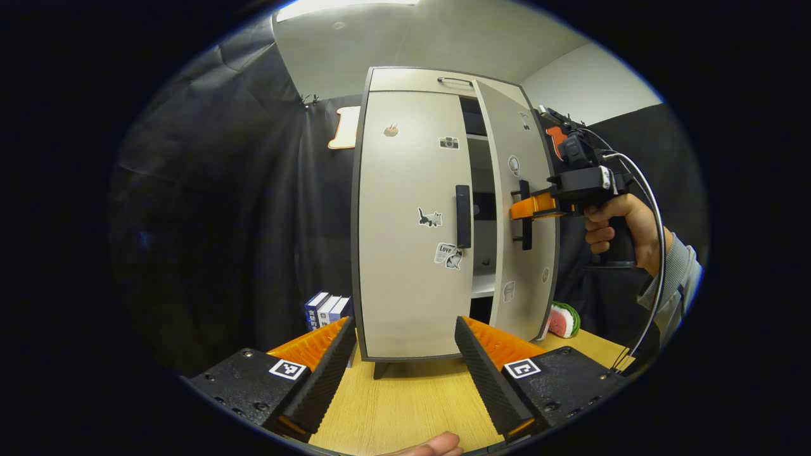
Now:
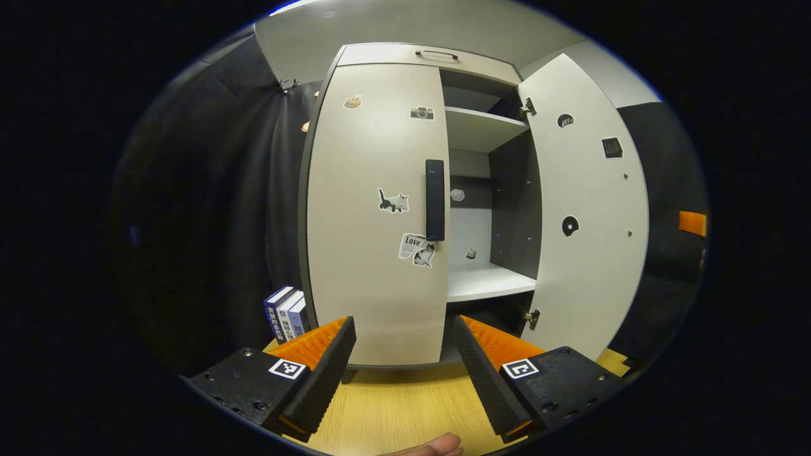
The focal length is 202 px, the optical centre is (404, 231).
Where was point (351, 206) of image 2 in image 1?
[396, 221]
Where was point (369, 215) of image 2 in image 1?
[411, 228]
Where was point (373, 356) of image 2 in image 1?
[408, 349]
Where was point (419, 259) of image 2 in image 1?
[450, 263]
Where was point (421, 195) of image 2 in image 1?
[451, 212]
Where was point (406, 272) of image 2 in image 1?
[440, 274]
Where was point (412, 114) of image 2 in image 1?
[441, 143]
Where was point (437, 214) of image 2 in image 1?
[465, 228]
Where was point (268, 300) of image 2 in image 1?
[309, 304]
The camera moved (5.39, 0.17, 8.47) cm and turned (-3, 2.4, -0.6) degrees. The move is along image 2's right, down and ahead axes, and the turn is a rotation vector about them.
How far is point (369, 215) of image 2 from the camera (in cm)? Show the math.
Same point in image 1: (411, 228)
Lens distortion: small
Without the rotation = (411, 228) rotated by (3, -2.4, 0.6) degrees = (403, 217)
Parallax in x = 403 - 369 = 34 px
Pixels from centre = 403 - 404 = -1 px
Depth = (focal length * move right - pixels from centre * move ahead) / parallax = (202 * 5.39 - (-1) * 8.47) / 34 = (1088.78 - (-8.47)) / 34 = 1097.25 / 34 = 32.3 cm
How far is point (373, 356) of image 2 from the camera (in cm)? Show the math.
Same point in image 1: (408, 349)
Lens distortion: too large to triangulate
Estimated depth: about 35.2 cm
